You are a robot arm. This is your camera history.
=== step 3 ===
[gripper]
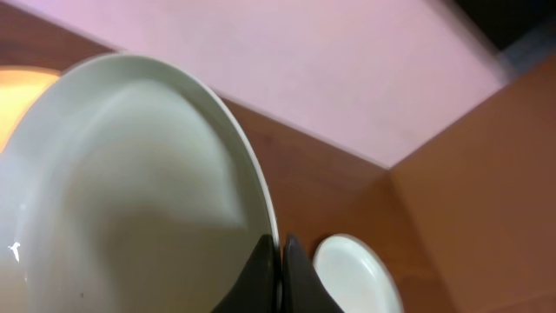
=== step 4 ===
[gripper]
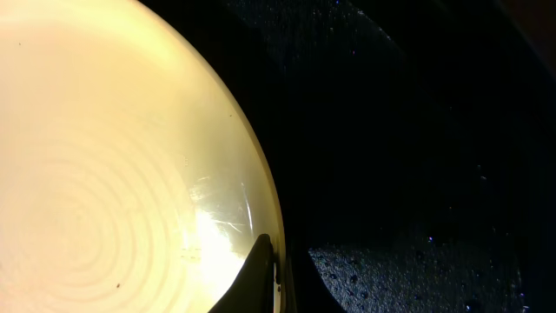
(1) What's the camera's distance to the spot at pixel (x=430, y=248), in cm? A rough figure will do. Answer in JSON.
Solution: {"result_cm": 9}
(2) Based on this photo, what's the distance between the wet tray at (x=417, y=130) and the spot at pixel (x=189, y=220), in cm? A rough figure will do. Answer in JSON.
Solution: {"result_cm": 8}
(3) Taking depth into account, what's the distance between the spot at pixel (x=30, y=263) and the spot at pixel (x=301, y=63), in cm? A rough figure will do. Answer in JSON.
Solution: {"result_cm": 14}
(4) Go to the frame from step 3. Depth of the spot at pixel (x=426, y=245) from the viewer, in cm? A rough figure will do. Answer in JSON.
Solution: {"result_cm": 69}
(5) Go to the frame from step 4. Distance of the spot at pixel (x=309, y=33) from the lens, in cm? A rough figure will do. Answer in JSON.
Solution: {"result_cm": 8}
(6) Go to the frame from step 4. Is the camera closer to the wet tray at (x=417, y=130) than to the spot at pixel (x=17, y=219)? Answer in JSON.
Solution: {"result": true}
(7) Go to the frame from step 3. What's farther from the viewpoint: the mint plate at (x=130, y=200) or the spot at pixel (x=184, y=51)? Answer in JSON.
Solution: {"result": "spot at pixel (x=184, y=51)"}
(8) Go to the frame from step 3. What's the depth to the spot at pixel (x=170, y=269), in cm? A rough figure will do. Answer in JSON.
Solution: {"result_cm": 11}
